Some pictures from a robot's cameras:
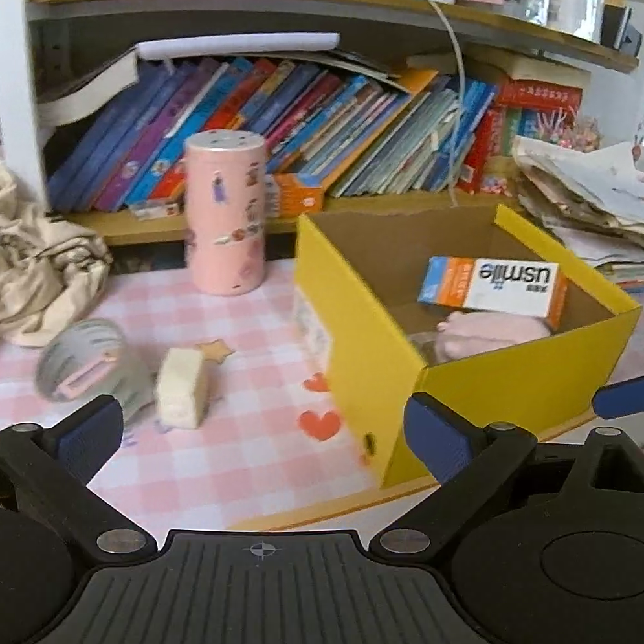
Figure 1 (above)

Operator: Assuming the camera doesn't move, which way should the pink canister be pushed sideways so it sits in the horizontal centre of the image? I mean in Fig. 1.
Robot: right
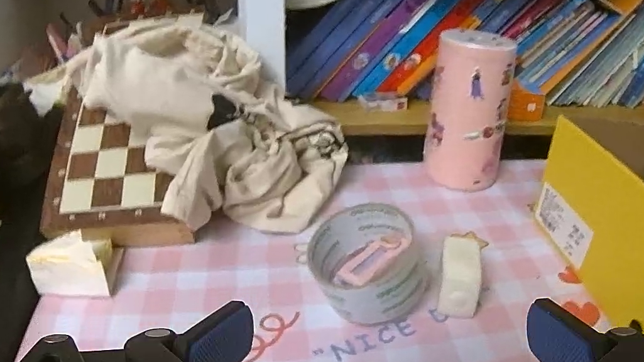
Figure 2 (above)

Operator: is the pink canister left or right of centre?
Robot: right
